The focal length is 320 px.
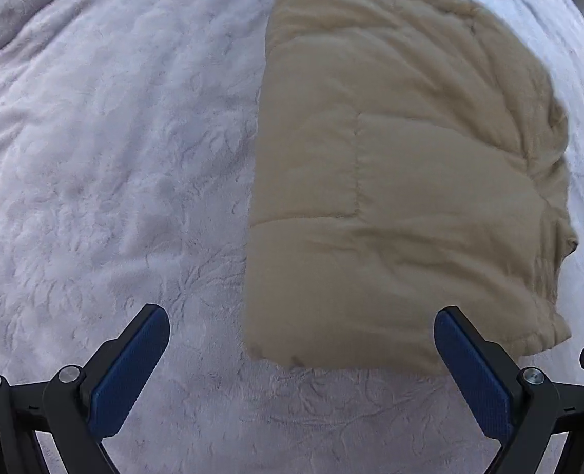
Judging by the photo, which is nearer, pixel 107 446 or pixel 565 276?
pixel 107 446

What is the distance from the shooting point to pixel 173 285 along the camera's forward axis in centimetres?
21.7

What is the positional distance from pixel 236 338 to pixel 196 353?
0.031 m

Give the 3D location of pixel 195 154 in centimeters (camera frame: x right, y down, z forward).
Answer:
(-7.9, -6.6, 24.2)

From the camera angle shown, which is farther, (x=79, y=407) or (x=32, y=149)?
(x=32, y=149)

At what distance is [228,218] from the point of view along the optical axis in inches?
9.17

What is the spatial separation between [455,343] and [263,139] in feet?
0.482

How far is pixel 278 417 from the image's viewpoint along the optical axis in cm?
19.9

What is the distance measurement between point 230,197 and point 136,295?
0.104 meters

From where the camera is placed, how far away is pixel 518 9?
0.391 m

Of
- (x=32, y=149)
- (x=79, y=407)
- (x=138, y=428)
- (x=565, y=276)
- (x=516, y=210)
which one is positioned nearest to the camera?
(x=79, y=407)

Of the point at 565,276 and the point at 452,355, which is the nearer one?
the point at 452,355

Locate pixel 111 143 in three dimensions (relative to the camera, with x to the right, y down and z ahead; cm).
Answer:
(-15.9, -7.9, 23.5)

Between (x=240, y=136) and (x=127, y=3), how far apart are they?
0.875 feet

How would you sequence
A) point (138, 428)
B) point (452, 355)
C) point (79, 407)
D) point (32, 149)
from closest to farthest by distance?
point (79, 407), point (452, 355), point (138, 428), point (32, 149)

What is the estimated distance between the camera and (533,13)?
0.407 meters

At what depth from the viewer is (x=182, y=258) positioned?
22.2 cm

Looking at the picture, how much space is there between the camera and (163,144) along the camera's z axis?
0.241 meters

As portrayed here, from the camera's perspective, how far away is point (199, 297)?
21.7 cm

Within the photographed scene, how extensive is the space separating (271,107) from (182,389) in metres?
0.199

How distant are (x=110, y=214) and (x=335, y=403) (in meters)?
0.223

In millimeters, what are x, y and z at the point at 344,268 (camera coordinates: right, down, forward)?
(24, 14, 141)

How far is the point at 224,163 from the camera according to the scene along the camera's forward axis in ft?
0.798
